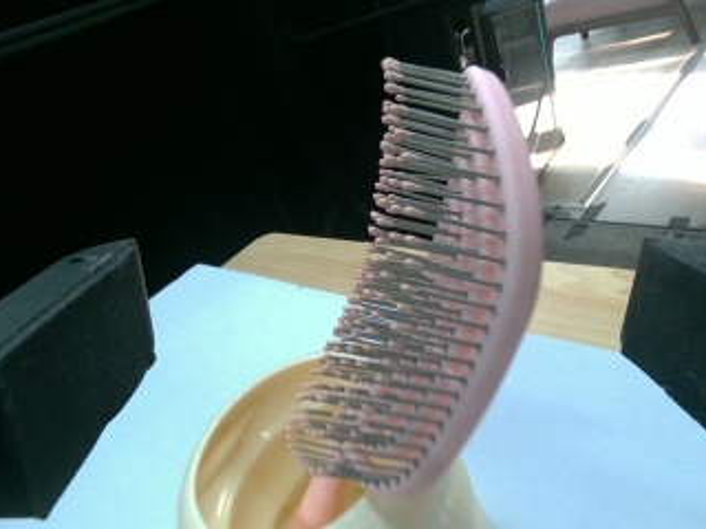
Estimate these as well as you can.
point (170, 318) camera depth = 50 centimeters.
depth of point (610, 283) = 34 centimeters.
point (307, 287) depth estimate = 48 centimeters.
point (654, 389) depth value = 24 centimeters.
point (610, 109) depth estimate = 225 centimeters.
